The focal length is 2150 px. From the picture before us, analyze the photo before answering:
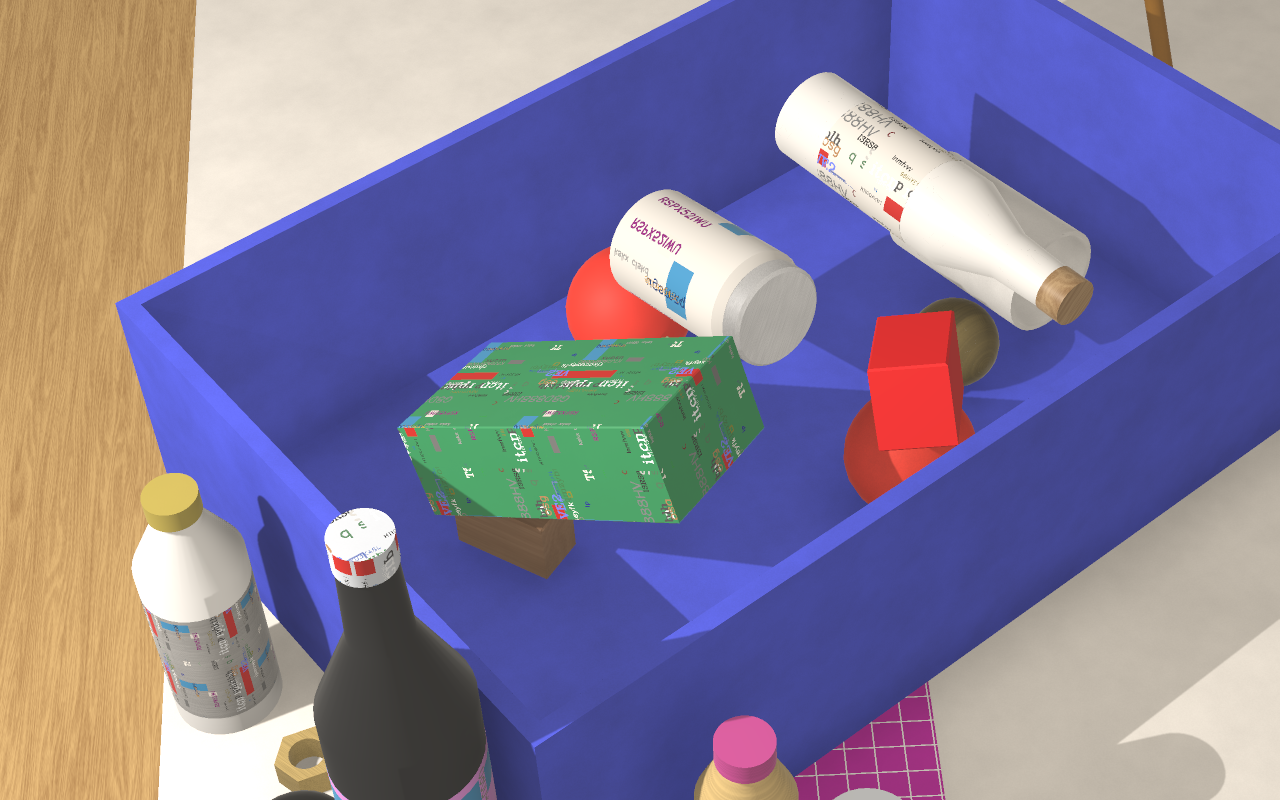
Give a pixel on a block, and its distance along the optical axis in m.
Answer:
(916, 381), 1.176 m

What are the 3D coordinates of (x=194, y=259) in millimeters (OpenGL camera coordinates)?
(-311, 98, -1501)

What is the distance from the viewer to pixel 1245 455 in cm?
132.1

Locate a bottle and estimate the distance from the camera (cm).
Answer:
(204, 610), 113.6 cm

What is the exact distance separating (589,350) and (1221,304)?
0.353 metres

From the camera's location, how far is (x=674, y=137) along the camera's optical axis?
1428mm

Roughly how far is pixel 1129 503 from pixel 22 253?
1795 mm

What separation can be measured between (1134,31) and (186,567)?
34.55 inches

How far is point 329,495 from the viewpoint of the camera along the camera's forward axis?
1.329 metres

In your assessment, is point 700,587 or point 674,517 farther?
point 700,587

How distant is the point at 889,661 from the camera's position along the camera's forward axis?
3.824ft

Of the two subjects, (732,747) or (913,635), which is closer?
(732,747)

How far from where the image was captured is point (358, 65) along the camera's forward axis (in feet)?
5.421

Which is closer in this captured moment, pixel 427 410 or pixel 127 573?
pixel 427 410

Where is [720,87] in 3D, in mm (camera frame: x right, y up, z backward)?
(54, 208, -1430)

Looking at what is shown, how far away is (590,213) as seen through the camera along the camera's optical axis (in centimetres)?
141.6

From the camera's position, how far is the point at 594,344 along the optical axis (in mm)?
1236

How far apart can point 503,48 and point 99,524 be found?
3.084ft

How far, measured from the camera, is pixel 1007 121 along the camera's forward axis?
4.781 ft
